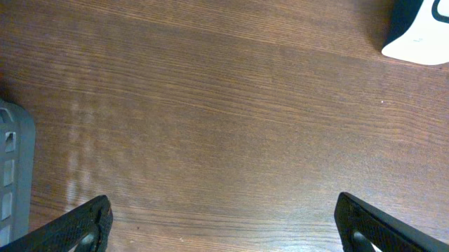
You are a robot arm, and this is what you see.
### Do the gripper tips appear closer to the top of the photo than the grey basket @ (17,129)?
Nope

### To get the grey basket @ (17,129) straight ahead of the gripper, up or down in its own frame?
Down

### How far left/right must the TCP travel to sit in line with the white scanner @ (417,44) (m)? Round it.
Right: 0.23 metres

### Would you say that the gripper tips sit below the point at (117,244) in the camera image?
Nope

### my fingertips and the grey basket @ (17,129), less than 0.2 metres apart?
Nope

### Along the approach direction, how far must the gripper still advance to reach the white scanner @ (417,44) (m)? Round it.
Approximately 0.22 metres

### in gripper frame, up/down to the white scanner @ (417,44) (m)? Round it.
Up: 0.04 metres

